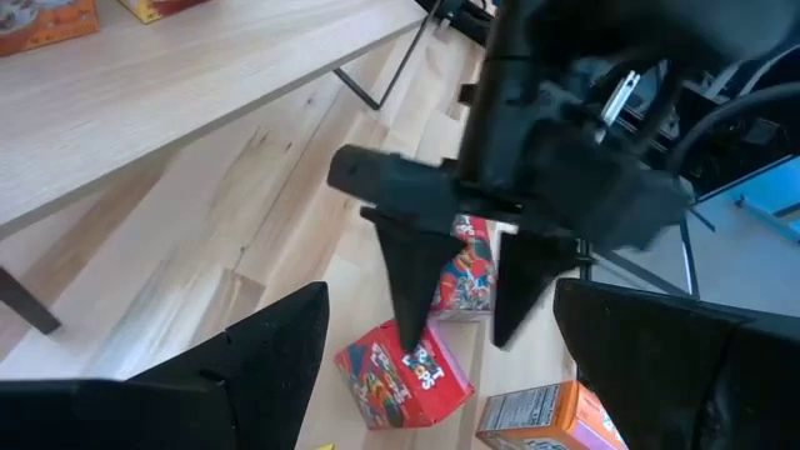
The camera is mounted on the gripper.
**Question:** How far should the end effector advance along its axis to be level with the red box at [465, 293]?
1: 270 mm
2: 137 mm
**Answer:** 1

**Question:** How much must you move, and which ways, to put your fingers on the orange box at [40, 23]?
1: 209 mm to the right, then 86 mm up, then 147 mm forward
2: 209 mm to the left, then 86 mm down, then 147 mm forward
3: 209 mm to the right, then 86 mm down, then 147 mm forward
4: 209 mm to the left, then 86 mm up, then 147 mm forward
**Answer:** 4

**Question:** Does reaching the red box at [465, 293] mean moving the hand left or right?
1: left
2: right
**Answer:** 2

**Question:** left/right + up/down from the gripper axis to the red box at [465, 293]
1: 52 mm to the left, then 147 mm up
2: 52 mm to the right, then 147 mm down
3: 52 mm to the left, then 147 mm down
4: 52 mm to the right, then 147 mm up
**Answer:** 2

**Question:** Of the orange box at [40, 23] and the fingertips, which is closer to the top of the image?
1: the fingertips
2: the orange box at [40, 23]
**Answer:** 2

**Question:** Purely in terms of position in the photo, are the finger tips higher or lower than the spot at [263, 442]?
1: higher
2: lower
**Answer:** 1

